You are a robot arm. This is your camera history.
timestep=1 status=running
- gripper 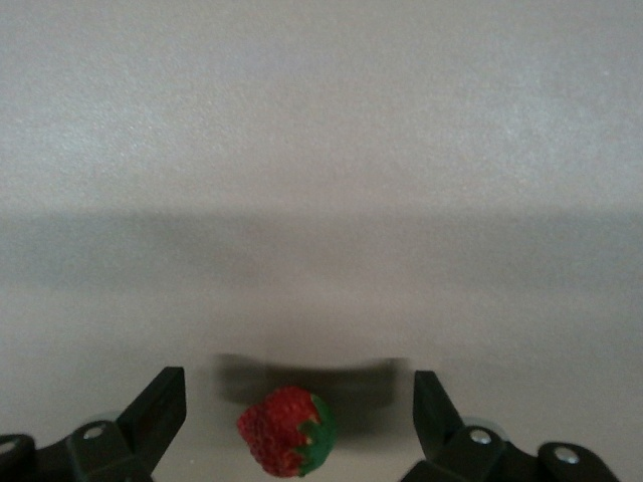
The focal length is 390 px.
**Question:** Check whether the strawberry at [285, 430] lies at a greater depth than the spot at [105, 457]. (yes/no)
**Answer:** Yes.

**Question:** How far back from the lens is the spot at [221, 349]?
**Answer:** Approximately 15.9 cm.

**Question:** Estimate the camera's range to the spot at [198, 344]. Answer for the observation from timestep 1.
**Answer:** Approximately 15.9 cm.

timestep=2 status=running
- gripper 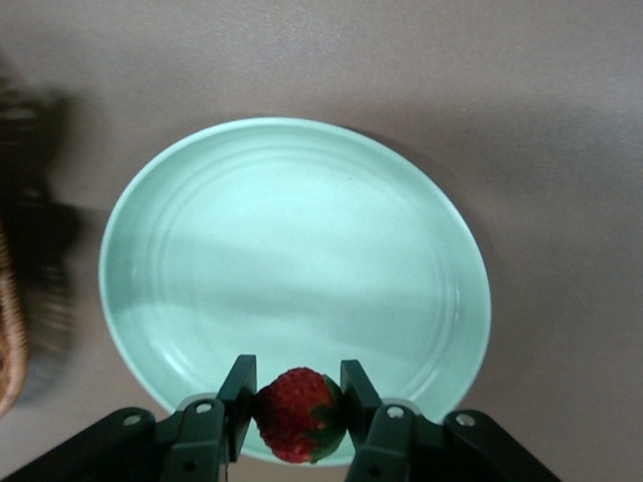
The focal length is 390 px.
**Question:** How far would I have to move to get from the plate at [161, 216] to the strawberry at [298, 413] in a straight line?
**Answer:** Approximately 12.6 cm.

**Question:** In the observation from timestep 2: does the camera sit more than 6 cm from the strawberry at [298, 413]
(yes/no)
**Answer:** Yes.

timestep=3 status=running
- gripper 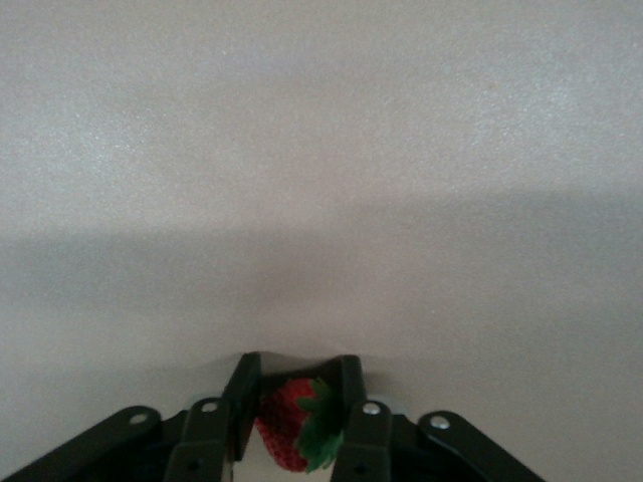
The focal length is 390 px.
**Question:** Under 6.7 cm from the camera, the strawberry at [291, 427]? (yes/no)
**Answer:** No.

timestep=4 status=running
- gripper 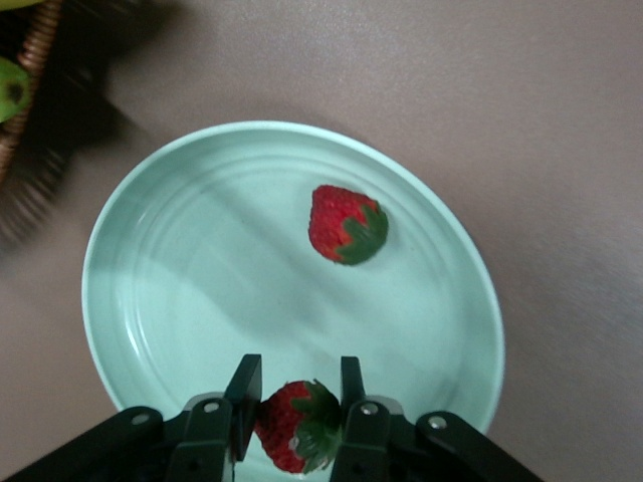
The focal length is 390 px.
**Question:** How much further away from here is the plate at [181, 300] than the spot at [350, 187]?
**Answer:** Approximately 4.0 cm.

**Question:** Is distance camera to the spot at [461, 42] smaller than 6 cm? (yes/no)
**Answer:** No.

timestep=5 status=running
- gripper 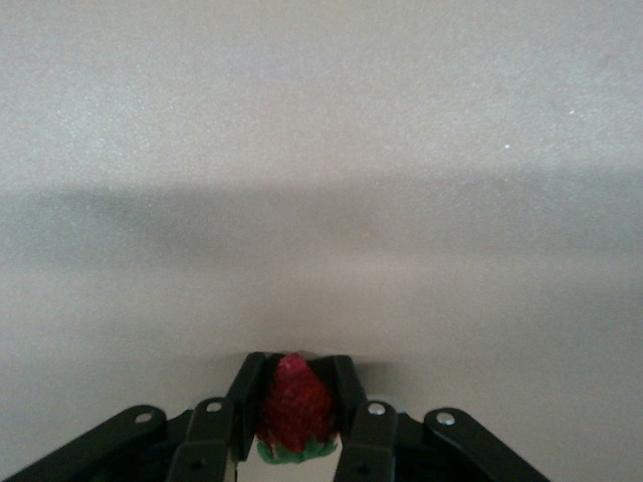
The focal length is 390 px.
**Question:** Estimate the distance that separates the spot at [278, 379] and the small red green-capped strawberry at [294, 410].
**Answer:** Approximately 1.3 cm.

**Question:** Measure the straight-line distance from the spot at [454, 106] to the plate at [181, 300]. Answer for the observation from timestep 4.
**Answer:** Approximately 16.4 cm.

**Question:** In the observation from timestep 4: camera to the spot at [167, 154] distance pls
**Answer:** Approximately 16.6 cm.

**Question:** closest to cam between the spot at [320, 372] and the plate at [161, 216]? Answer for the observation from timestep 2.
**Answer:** The plate at [161, 216].

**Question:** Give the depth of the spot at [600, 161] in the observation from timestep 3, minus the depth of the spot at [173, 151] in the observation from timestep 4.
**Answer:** -2.7 cm.

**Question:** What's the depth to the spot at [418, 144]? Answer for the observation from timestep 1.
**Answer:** Approximately 14.3 cm.

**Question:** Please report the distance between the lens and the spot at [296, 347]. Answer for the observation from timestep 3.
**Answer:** Approximately 15.3 cm.

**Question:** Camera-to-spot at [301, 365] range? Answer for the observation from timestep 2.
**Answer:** Approximately 23.2 cm.

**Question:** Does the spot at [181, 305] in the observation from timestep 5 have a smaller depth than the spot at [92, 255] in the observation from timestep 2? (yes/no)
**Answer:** Yes.

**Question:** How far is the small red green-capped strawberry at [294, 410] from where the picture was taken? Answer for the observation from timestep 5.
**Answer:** Approximately 13.6 cm.

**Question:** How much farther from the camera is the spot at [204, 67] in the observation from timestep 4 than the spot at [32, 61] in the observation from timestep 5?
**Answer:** 4.2 cm.

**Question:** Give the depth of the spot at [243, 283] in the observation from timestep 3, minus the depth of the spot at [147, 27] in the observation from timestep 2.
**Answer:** -2.8 cm.

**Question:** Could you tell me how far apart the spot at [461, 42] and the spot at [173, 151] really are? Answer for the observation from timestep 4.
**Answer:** Approximately 12.6 cm.

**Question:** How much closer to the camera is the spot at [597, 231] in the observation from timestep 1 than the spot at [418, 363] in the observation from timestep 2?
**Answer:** 7.1 cm.

